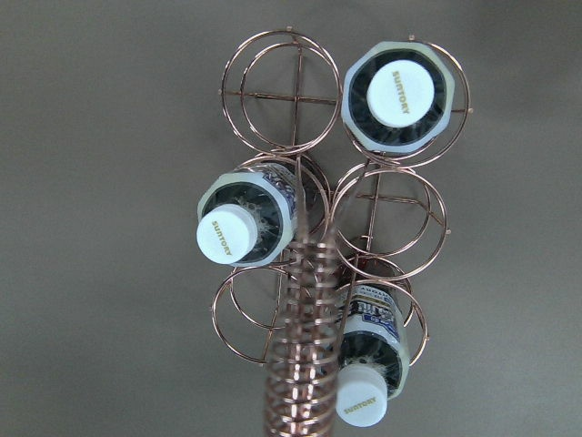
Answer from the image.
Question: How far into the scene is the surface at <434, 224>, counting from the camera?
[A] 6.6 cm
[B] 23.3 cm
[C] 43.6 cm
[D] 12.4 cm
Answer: [C]

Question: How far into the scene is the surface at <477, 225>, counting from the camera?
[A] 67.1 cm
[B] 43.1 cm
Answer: [B]

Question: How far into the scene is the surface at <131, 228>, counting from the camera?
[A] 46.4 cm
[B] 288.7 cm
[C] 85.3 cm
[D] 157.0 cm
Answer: [A]

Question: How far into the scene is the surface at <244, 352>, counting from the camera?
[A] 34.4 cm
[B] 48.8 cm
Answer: [B]

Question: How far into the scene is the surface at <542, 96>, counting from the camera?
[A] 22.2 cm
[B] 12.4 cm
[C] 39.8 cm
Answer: [C]

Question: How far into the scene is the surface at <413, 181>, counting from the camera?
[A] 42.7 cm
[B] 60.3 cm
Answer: [A]

